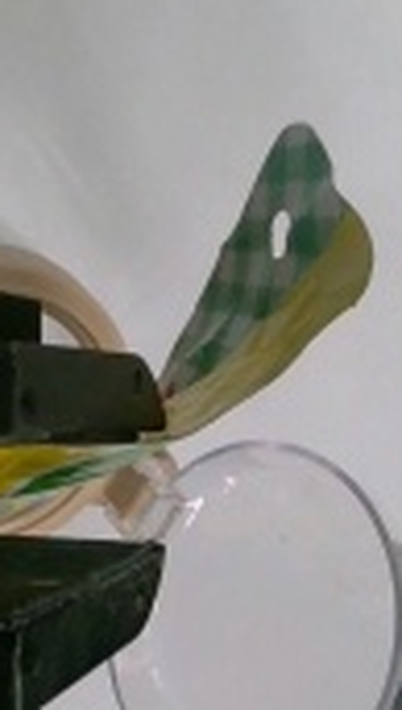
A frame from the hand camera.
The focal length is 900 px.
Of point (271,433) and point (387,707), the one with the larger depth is point (271,433).
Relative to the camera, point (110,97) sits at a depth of 29.5 cm.
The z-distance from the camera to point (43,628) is 8.1 cm.
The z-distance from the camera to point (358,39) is 33.0 cm.
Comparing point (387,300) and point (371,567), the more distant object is point (387,300).
